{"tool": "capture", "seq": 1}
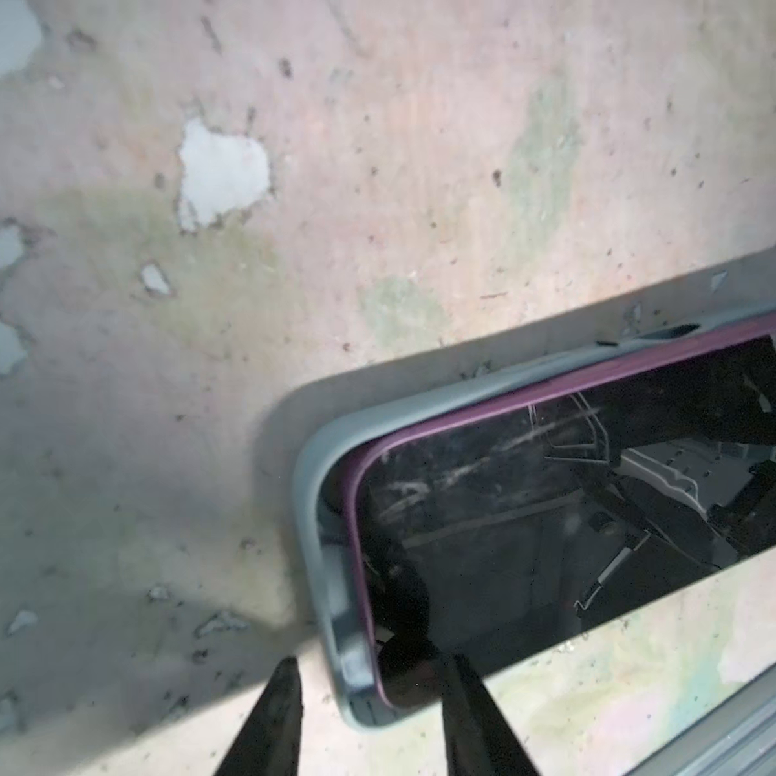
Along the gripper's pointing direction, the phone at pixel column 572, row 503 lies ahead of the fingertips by 2.0 cm.
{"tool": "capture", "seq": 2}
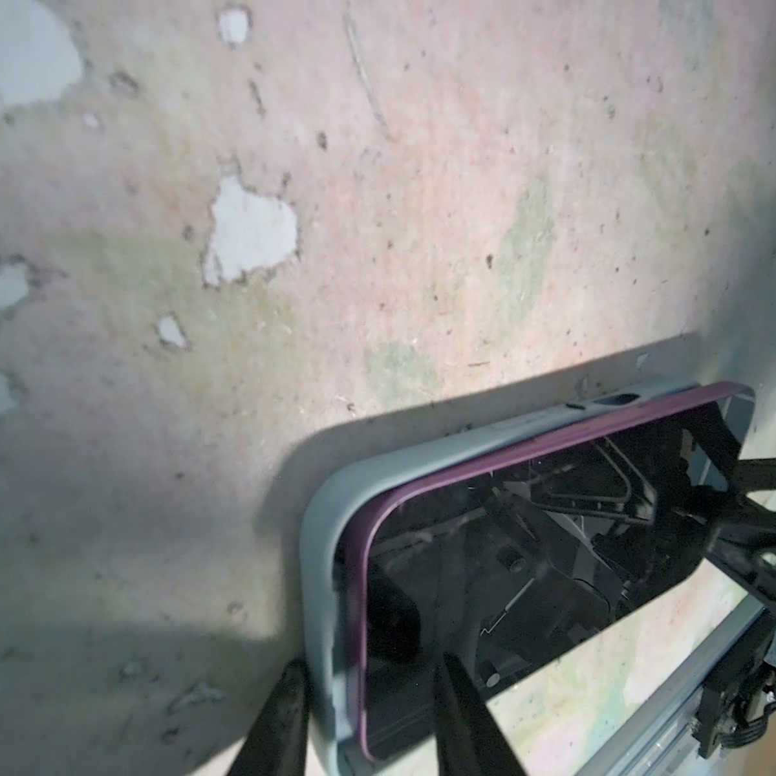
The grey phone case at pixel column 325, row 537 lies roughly 3.5 cm from the fingertips.
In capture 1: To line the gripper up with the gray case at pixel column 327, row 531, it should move 0.7 cm to the left and 3.5 cm up.
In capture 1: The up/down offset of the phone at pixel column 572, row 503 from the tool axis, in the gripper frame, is 2.8 cm up.
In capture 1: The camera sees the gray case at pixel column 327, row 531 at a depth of 8.1 cm.
